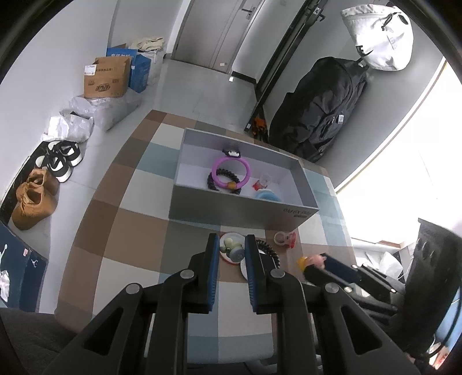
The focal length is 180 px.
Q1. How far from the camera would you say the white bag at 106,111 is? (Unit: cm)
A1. 68.7

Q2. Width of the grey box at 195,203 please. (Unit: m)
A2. 0.115

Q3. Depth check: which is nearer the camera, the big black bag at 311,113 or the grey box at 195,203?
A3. grey box

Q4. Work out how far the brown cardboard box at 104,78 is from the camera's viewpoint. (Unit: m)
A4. 0.617

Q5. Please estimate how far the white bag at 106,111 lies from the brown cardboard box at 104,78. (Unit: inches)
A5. 7.9

